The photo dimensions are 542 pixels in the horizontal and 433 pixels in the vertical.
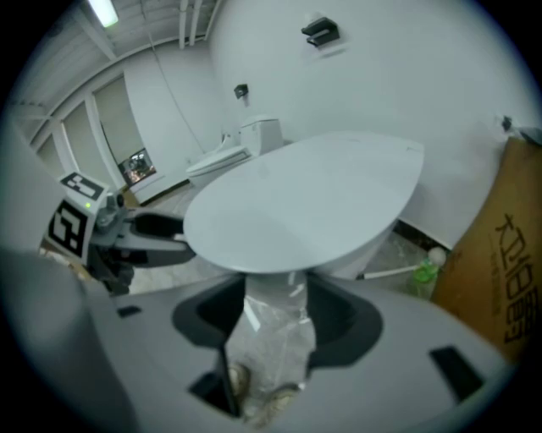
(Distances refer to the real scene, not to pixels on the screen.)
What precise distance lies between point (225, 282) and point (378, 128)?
30.66 inches

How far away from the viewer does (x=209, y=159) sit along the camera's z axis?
33.68 inches

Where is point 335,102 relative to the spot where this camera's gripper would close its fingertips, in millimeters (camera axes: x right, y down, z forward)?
(349, -659, 425)

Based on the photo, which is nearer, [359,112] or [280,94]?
[359,112]

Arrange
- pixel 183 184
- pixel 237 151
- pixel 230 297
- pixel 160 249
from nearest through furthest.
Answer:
pixel 230 297
pixel 160 249
pixel 237 151
pixel 183 184

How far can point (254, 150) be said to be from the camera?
0.88 meters

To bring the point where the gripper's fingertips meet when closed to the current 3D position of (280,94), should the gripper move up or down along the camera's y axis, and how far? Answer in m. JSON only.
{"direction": "up", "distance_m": 0.991}

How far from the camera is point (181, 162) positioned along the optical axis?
6.351 feet

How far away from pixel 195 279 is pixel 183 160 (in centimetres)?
224.6

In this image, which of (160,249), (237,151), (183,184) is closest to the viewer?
(160,249)

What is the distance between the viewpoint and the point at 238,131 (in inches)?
71.78

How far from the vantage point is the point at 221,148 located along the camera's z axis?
5.093 ft

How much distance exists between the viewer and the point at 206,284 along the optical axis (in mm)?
78

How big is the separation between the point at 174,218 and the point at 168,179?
8.448 feet

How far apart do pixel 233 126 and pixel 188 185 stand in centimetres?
133.0

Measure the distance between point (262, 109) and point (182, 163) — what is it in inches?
70.86

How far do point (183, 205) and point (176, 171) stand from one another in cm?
111.9

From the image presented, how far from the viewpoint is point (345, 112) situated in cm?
52.1

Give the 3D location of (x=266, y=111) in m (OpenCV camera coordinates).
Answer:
(-0.073, -0.986, 1.049)

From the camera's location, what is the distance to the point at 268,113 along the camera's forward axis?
3.438 ft

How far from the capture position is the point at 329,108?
1.908 feet

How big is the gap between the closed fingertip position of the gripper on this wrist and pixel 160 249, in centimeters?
12.2

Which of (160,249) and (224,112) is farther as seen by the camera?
(224,112)

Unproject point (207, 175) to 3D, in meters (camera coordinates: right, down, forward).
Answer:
(-0.428, -0.238, 0.755)

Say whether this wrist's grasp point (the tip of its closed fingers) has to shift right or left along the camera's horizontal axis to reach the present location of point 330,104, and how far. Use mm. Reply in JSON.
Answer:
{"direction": "right", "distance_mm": 332}

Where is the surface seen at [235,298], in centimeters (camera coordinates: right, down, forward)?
(-3.1, 7.0, 8.9)

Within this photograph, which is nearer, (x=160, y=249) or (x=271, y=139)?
(x=160, y=249)
